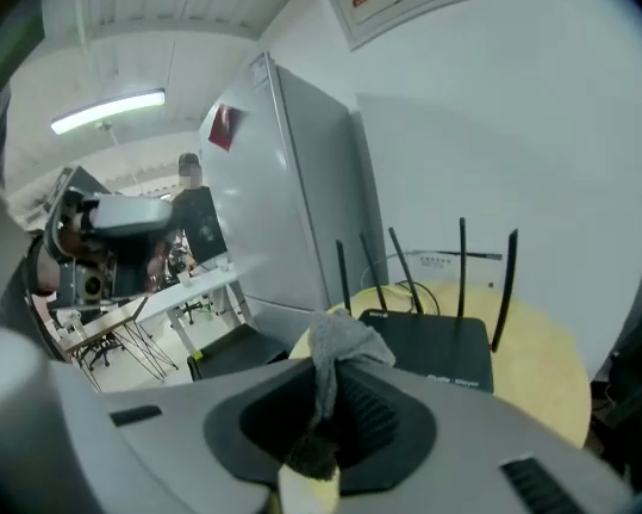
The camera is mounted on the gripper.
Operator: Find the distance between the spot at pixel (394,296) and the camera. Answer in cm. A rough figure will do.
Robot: 50 cm
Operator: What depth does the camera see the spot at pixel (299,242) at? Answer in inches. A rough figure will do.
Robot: 21 in
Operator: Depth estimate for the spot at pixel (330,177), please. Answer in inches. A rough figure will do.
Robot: 25 in
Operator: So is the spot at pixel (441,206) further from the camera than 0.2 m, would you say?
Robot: Yes
